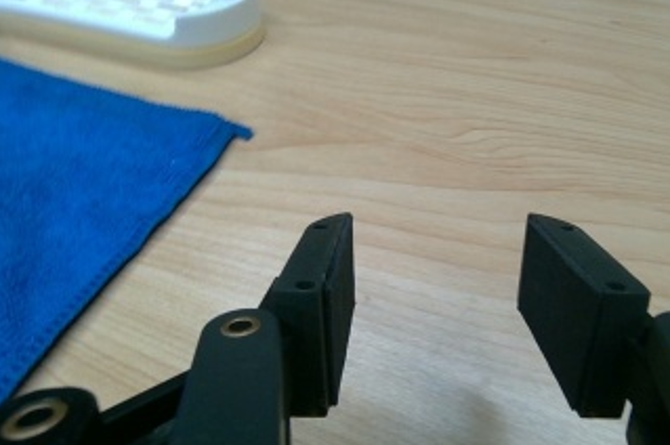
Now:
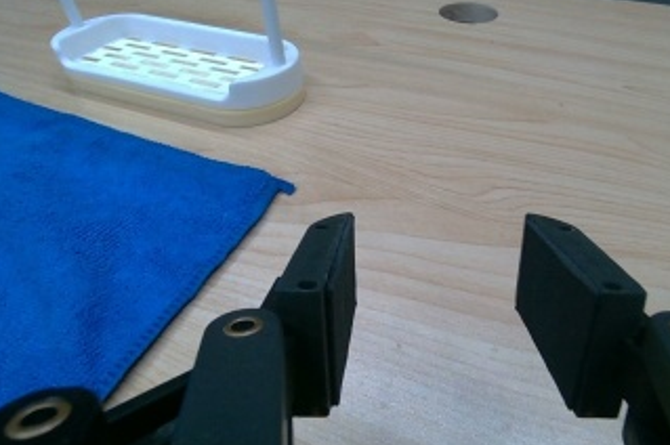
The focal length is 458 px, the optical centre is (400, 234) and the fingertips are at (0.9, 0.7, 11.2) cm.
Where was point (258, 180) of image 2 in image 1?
[211, 125]
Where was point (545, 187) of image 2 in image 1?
[526, 128]
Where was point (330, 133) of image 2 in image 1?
[292, 74]
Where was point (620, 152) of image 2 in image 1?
[606, 89]
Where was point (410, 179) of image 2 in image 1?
[380, 121]
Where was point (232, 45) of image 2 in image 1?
out of view
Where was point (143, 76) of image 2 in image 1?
[79, 14]
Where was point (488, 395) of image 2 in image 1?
[465, 348]
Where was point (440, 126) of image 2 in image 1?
[412, 65]
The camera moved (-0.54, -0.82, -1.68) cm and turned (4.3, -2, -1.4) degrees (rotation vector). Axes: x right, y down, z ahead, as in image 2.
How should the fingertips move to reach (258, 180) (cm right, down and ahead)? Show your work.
Match in image 1: (211, 125)
Lens distortion: small
Without the rotation = (211, 125) rotated by (-4.3, 2, 1.4) degrees = (234, 158)
Disparity in x = 234 − 258 = -24 px
Pixels from centre = 234 − 400 = -166 px
Depth = (focal length × move right − pixels from centre × move ahead) / disparity = (458 × (-0.54) − (-166) × (-1.68)) / (-24) = (-247.32 − 278.88) / (-24) = -526.2 / (-24) = 21.9 cm
Right of the camera = (x − centre x) × depth / focal length = (258 − 400) × 21.9 / 458 = -6.8 cm
Down from the camera = (y − centre y) × depth / focal length = (180 − 234) × 21.9 / 458 = -2.6 cm
Offset = (right, down, depth) − fingertips = (-6.8, -2.6, 21.9) − (0.9, 0.7, 11.2) = (-7.7, -3.3, 10.7) cm
Would the fingertips close on that exact spot? no
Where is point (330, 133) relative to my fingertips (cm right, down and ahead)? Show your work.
Match in image 1: (292, 74)
Lens distortion: small
Without the rotation = (292, 74) rotated by (-4.3, 2, 1.4) degrees = (314, 110)
Disparity in y = 110 − 133 = -23 px
Pixels from centre = 110 − 234 = -124 px
Depth = (focal length × move down − pixels from centre × move ahead) / disparity = (458 × (-0.82) − (-124) × (-1.68)) / (-23) = (-375.56 − 208.32) / (-23) = -583.88 / (-23) = 25.4 cm
Right of the camera = (x − centre x) × depth / focal length = (330 − 400) × 25.4 / 458 = -3.9 cm
Down from the camera = (y − centre y) × depth / focal length = (133 − 234) × 25.4 / 458 = -5.6 cm
Offset = (right, down, depth) − fingertips = (-3.9, -5.6, 25.4) − (0.9, 0.7, 11.2) = (-4.8, -6.3, 14.2) cm
Would the fingertips close on that exact spot? no
